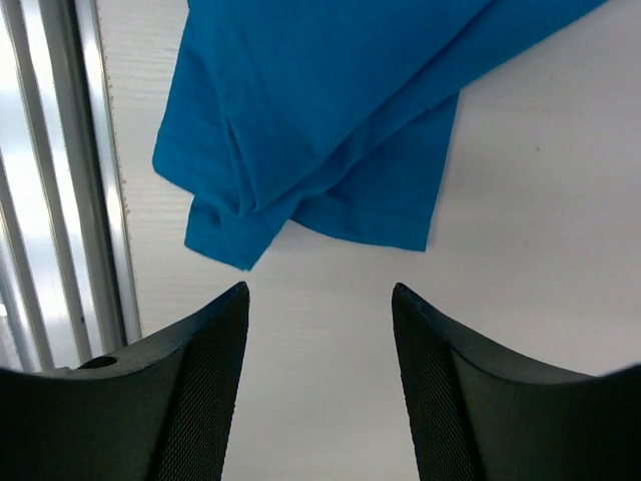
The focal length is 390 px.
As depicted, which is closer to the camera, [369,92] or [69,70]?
[369,92]

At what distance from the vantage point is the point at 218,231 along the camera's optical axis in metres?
0.219

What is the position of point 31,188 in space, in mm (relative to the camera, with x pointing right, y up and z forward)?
(-173, 32, 228)

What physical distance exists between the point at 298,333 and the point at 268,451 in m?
0.117

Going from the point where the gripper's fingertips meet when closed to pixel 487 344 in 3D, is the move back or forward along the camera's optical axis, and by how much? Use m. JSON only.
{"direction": "back", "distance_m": 0.060}

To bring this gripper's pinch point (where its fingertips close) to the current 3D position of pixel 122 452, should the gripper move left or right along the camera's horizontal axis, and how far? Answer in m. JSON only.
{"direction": "left", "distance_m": 0.031}

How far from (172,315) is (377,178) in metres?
0.161

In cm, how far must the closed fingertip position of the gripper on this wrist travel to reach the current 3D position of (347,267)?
9.4

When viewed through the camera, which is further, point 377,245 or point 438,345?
point 377,245

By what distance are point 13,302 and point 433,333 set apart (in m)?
0.286

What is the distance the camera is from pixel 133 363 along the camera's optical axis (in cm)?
7.3

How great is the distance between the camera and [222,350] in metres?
0.108

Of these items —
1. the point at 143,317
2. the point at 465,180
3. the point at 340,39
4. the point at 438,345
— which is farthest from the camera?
the point at 143,317

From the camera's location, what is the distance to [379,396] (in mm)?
281

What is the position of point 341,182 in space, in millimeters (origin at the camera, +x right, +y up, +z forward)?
(9, 33, 218)

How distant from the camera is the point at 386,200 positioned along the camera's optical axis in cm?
22.2

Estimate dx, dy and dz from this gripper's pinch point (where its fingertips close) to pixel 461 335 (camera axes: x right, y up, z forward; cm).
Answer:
(3.4, -0.5, -5.5)

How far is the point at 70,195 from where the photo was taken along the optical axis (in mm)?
229

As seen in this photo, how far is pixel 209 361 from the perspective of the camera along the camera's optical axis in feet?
0.318

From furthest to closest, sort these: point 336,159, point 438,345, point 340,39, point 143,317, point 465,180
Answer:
point 143,317 > point 465,180 > point 336,159 > point 340,39 > point 438,345

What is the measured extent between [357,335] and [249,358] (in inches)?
3.03

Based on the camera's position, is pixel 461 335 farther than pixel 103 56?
No

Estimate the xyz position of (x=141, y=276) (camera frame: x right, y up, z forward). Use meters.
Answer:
(-0.118, -0.021, 0.250)

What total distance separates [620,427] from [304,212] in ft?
0.633

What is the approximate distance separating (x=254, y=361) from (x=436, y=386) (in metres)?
0.204

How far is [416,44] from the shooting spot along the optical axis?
17.5 centimetres

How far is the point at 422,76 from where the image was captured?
7.40 inches
